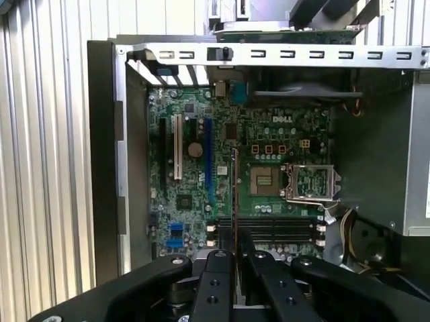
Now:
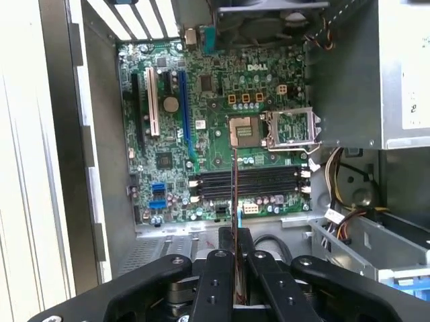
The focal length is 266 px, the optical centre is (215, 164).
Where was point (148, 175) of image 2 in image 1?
[168, 214]
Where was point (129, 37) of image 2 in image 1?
[160, 83]
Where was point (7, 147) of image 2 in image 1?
[36, 175]
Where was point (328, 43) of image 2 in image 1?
[356, 111]
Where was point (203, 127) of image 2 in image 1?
[225, 173]
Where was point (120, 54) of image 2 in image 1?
[150, 97]
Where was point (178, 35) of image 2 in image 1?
[207, 83]
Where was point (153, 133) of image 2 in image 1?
[176, 177]
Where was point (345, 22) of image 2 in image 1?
[376, 97]
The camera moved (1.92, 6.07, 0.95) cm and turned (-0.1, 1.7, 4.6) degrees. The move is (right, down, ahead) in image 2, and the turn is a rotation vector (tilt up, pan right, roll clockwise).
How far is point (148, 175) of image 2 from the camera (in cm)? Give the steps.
In image 1: (168, 214)
Lens distortion: small
With the camera's turn undone = (168, 214) rotated by (0.1, -1.7, -4.6) degrees = (164, 218)
Shift in y = 218 - 175 = 43 px
Pixels from centre = 218 - 164 = 54 px
Depth = (focal length · move down - pixels from centre · move ahead) / shift = (266 · 6.07 - 54 · 0.95) / 43 = (1614.62 - 51.3) / 43 = 1563.32 / 43 = 36.4 cm
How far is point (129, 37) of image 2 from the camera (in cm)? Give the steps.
In image 1: (160, 83)
Lens distortion: small
With the camera's turn undone = (160, 83) rotated by (0.1, -1.7, -4.6) degrees = (145, 87)
Shift in y = 87 - 37 = 50 px
Pixels from centre = 87 - 164 = -77 px
Depth = (focal length · move down - pixels from centre · move ahead) / shift = (266 · 6.07 - (-77) · 0.95) / 50 = (1614.62 - (-73.15)) / 50 = 1687.77 / 50 = 33.8 cm
